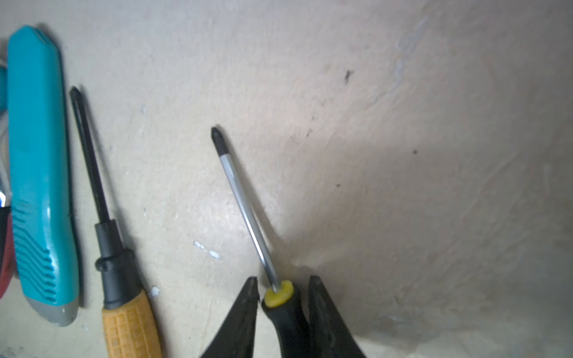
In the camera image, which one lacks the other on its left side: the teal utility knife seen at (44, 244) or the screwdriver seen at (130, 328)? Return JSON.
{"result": "the teal utility knife"}
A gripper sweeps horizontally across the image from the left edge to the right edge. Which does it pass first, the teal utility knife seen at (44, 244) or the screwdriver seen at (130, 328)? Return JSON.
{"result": "the teal utility knife"}
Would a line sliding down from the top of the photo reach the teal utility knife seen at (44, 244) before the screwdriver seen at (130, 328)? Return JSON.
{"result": "yes"}
